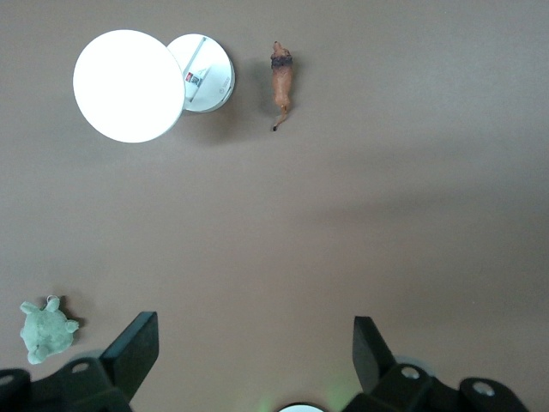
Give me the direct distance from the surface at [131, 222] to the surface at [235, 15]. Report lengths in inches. 16.1
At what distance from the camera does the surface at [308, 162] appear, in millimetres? 593
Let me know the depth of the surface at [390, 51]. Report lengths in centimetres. 55.1
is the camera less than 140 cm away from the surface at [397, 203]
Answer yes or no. yes
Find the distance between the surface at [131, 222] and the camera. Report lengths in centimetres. 62.3
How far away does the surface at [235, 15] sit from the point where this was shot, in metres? 0.543
